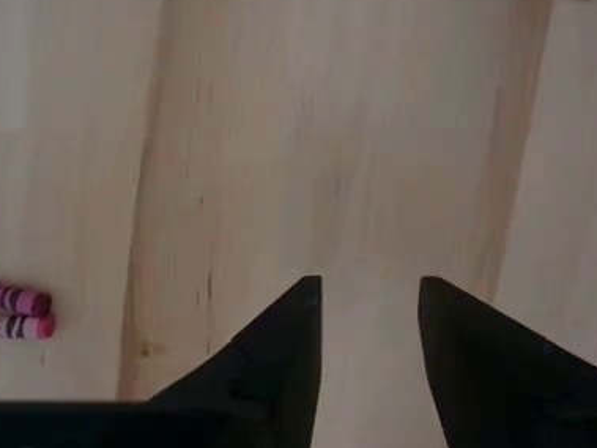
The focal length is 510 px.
How far do the arm's fingertips sit from the magenta crayon at 22,302 in inches?
5.8in away.
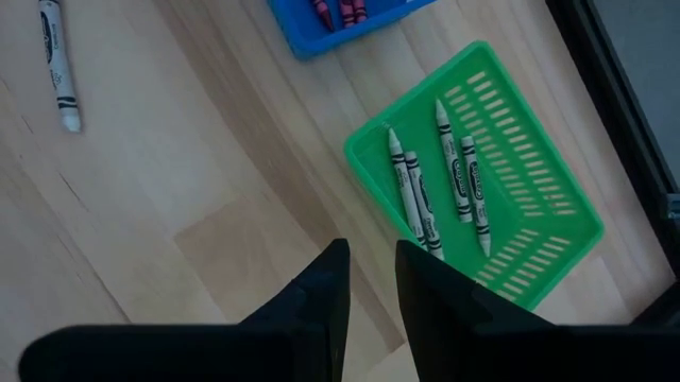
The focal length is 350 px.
How far do the arm's fingertips sit from the white crayon at 55,40 in inches?
8.7in away.
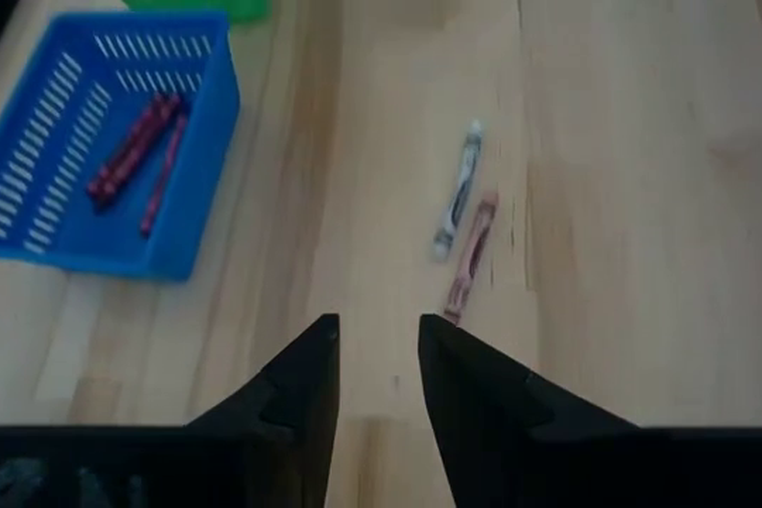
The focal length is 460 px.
How far do the arm's fingertips sit from the blue basket at 112,57 in inches?
10.6in away.
